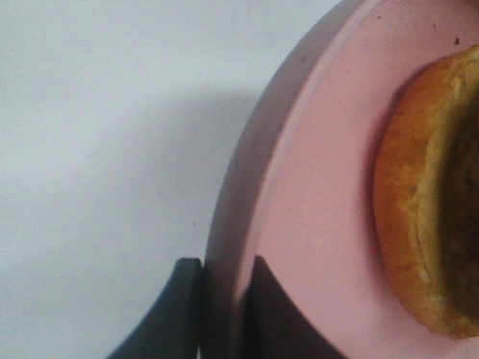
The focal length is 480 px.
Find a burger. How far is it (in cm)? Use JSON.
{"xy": [426, 214], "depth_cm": 14.6}
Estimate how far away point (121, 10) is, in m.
0.260
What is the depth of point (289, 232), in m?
0.139
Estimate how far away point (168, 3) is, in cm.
27.6
